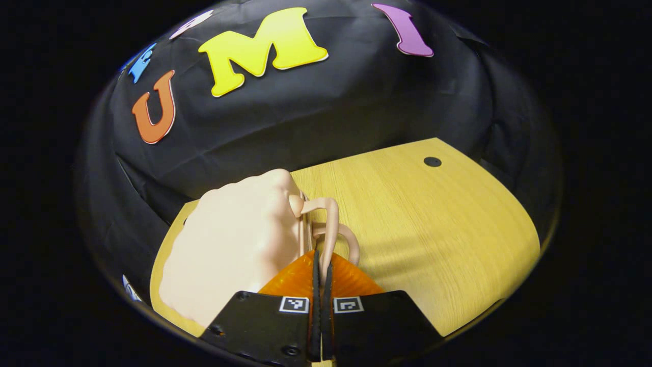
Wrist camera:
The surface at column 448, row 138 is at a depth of 448mm.
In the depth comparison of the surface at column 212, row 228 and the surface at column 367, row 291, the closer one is the surface at column 367, row 291.
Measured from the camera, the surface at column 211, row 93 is 296mm away.
